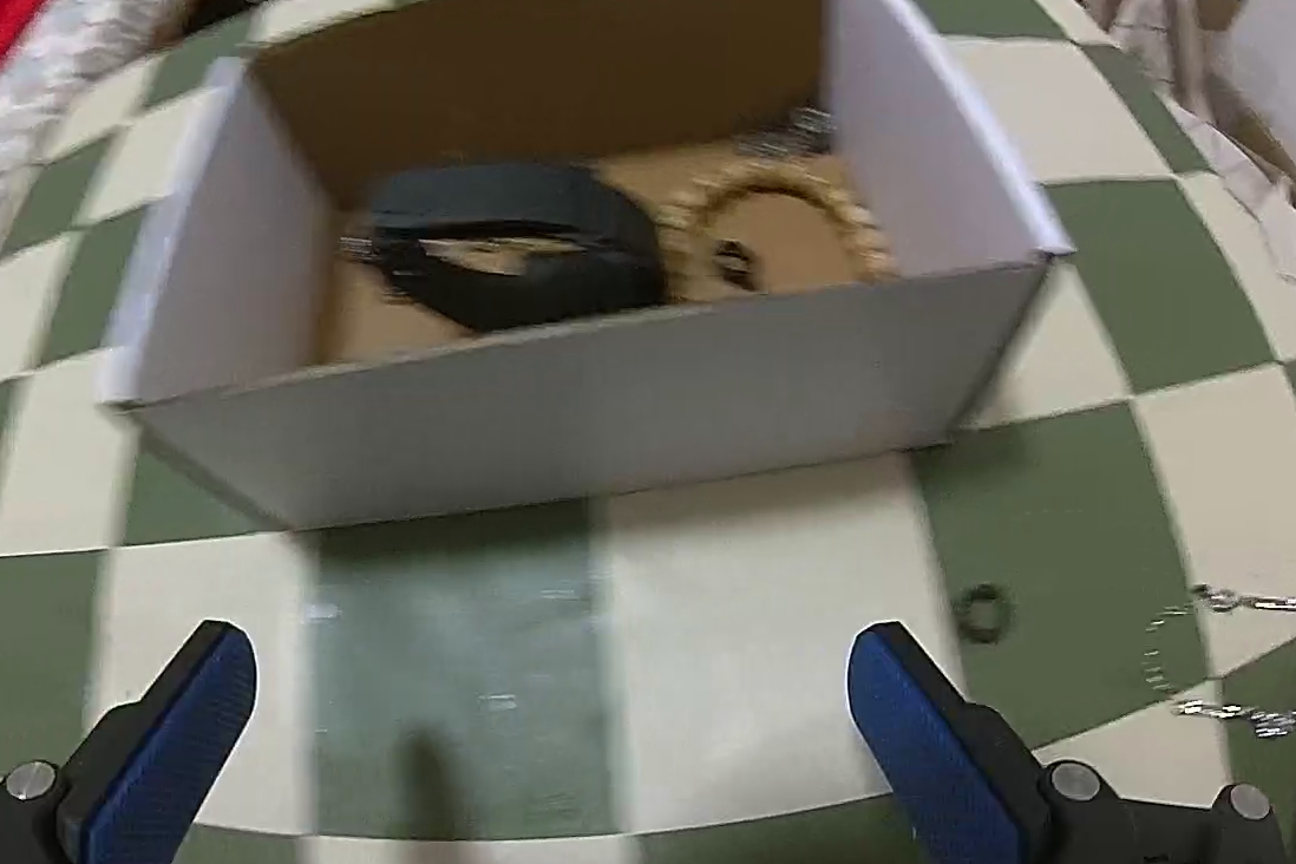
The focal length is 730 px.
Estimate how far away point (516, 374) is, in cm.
12.2
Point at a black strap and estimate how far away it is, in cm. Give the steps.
Position in the image: (610, 272)
Opposite edges: (375, 259), (655, 227)
Span in the image = √((655 − 375)² + (259 − 227)²) = 282 px
Real span ≈ 6.7 cm
Depth = focal length × real span / span in the image = 730 × 6.7 / 282 = 17.3 cm
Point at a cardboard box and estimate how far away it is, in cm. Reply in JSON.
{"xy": [669, 53], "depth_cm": 19.1}
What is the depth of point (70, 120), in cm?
34.8
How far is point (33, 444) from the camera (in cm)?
22.5
